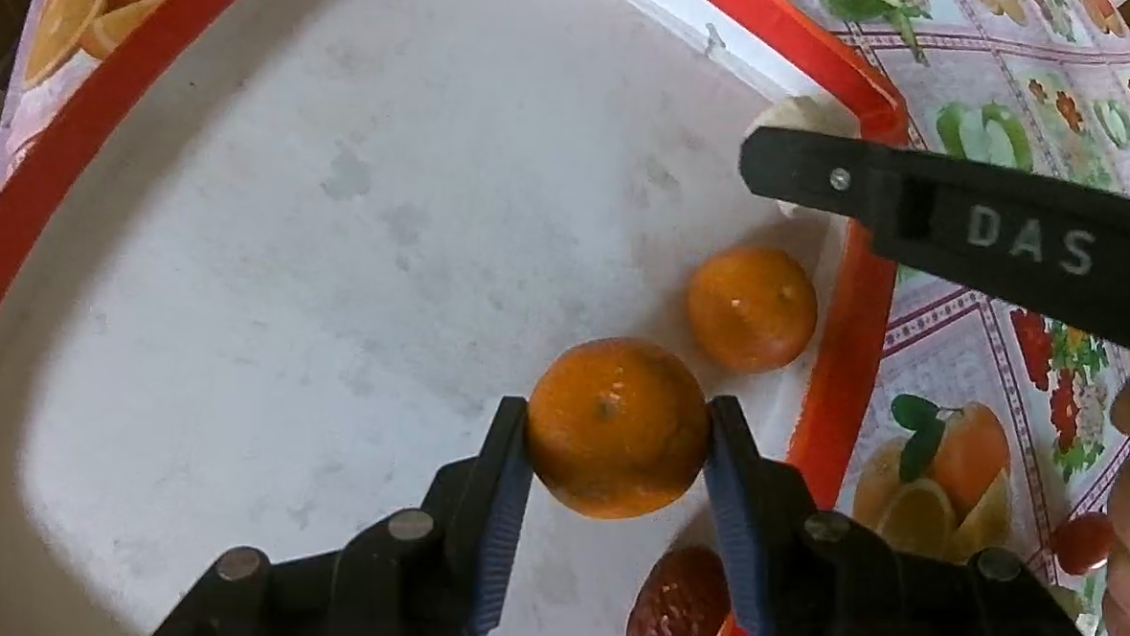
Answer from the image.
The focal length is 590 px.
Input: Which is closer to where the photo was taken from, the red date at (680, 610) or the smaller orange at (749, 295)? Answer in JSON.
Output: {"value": "red date"}
